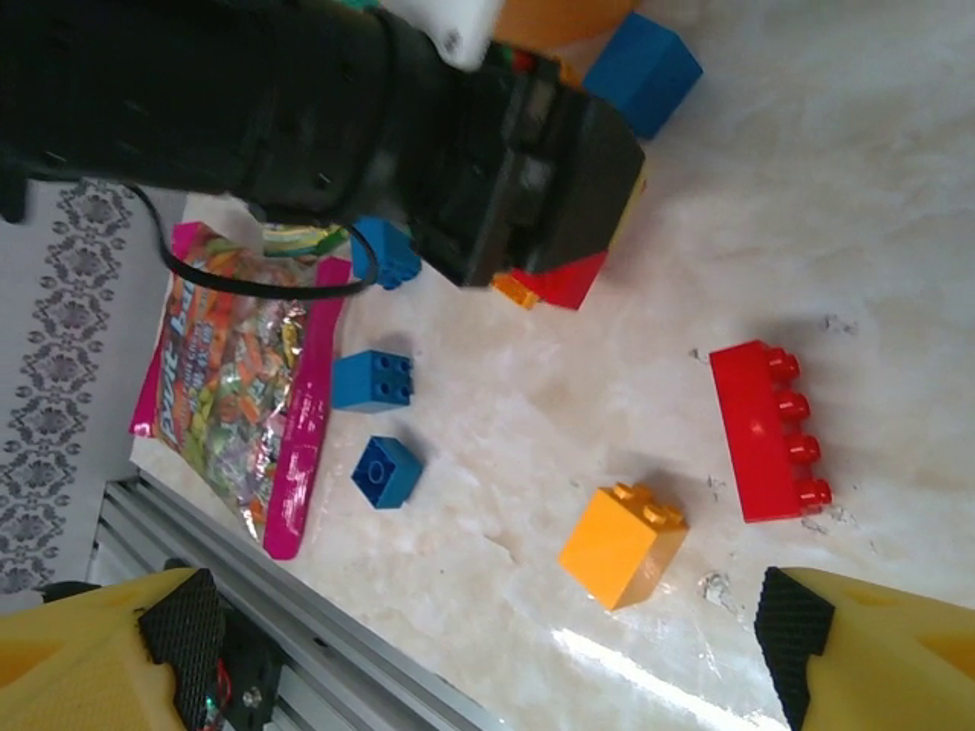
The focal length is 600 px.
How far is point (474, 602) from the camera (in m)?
0.321
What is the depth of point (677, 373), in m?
0.266
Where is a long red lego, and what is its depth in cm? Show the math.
Location: (767, 430)
Opposite edges: (751, 341), (790, 518)
Apparent size = sqrt((790 - 751)^2 + (518 - 341)^2) = 181 px
True size: about 6.3 cm
Distance from the camera = focal length * true size / apparent size = 600 * 6.3 / 181 = 20.9 cm
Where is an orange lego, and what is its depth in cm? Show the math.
Location: (622, 544)
Opposite edges: (591, 595), (653, 493)
Apparent size = sqrt((653 - 591)^2 + (595 - 493)^2) = 119 px
True size: about 5.0 cm
Distance from the camera = focal length * true size / apparent size = 600 * 5.0 / 119 = 25.2 cm
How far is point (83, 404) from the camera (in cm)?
67.0
